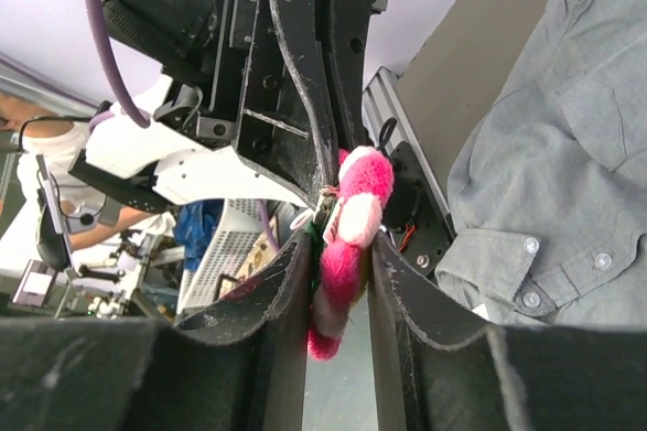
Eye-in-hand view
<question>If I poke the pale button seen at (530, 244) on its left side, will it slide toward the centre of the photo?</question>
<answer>no</answer>
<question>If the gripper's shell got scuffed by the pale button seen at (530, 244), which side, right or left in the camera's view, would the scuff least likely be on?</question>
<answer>left</answer>
